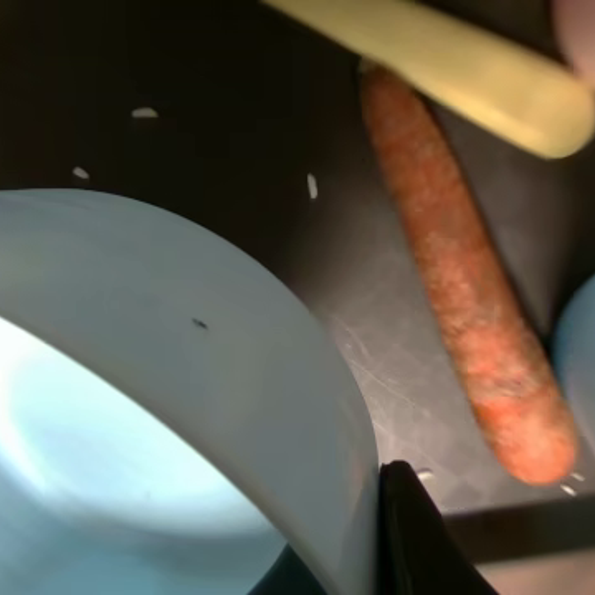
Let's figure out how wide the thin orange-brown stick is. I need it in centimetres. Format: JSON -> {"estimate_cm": 2.0}
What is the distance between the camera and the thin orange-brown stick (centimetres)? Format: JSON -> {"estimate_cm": 14.9}
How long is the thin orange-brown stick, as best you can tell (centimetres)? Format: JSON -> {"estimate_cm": 12.6}
